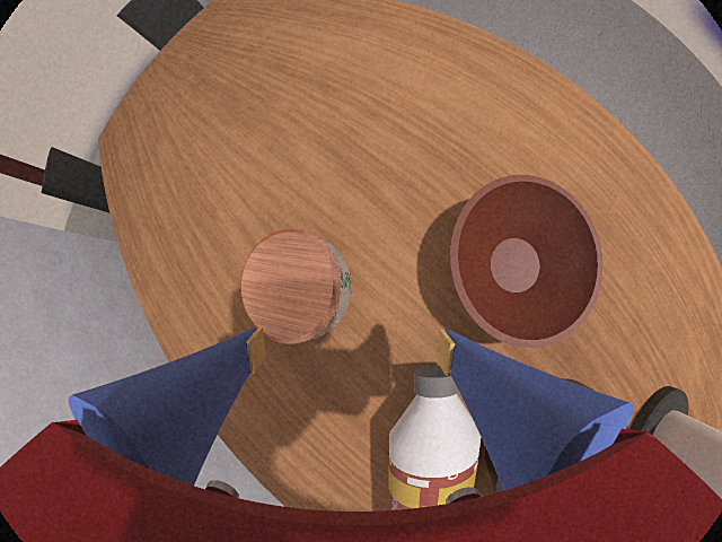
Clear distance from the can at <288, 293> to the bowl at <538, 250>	7.3 centimetres
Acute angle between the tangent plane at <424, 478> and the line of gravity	80°
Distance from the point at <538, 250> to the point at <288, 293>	18.7 centimetres
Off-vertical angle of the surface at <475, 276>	39°
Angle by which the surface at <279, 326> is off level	0°
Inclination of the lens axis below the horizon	75°
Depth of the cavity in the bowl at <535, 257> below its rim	3.9 centimetres
